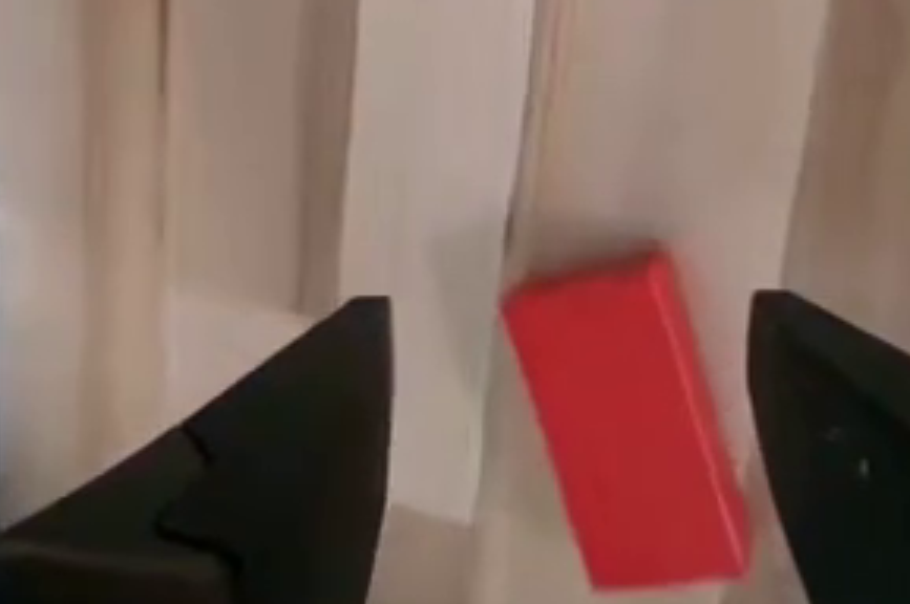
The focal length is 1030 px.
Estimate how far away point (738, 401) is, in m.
0.204
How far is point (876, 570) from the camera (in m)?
0.079
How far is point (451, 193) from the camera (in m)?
0.217
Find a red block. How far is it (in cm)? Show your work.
Location: (628, 416)
Opposite edges: (547, 450), (713, 402)
Apparent size = sqrt((713 - 547)**2 + (450 - 402)**2) = 173 px
Actual size ~ 3.4 cm
Distance from the camera = focal length * actual size / apparent size = 1030 * 3.4 / 173 = 20.2 cm
